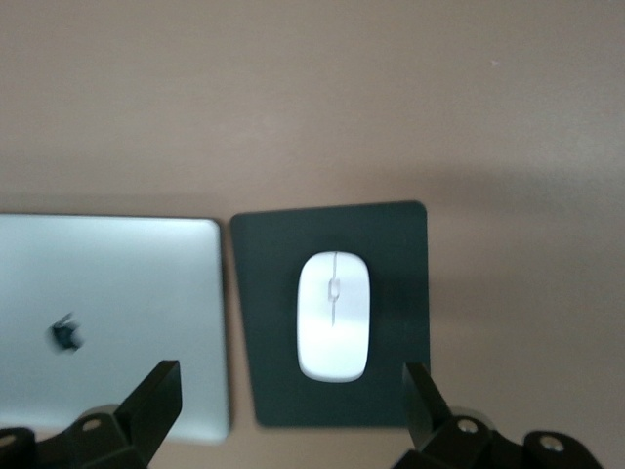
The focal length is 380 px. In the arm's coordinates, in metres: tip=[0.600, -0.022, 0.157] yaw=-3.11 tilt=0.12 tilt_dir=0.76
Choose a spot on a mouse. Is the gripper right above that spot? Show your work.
Mouse: pixel (332, 315)
Where the gripper would land: (319, 284)
Offset right in the image ≈ 0.011 m
Offset up in the image ≈ -0.025 m
Image right, in the arm's axes = (cos(yaw), sin(yaw)) = (cos(-3.11), sin(-3.11)) = (-1.000, -0.032)
Image up, in the arm's axes = (-sin(yaw), cos(yaw)) = (0.032, -1.000)
Move = offset right × image right + offset up × image up = 0.011 × (-1.000, -0.032) + (-0.025) × (0.032, -1.000) = (-0.012, 0.025) m
Goal = tip + move = (0.600, -0.022) + (-0.012, 0.025) = (0.588, 0.003) m
Length of the move = √((-0.012)² + 0.025²) = 0.028 m
Lined up (within 0.02 m)? 0.028 ≥ 0.02, so no
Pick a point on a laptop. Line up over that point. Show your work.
Laptop: pixel (108, 313)
Where the gripper would land: (319, 284)
Offset right in the image ≈ -0.190 m
Offset up in the image ≈ -0.029 m
Image right, in the arm's axes = (cos(yaw), sin(yaw)) = (cos(-3.11), sin(-3.11)) = (-1.000, -0.032)
Image up, in the arm's axes = (-sin(yaw), cos(yaw)) = (0.032, -1.000)
Move = offset right × image right + offset up × image up = -0.190 × (-1.000, -0.032) + (-0.029) × (0.032, -1.000) = (0.189, 0.035) m
Goal = tip + move = (0.600, -0.022) + (0.189, 0.035) = (0.789, 0.013) m
Length of the move = √(0.189² + 0.035²) = 0.192 m
Already lined up (within 0.02 m)? 0.192 ≥ 0.02, so no
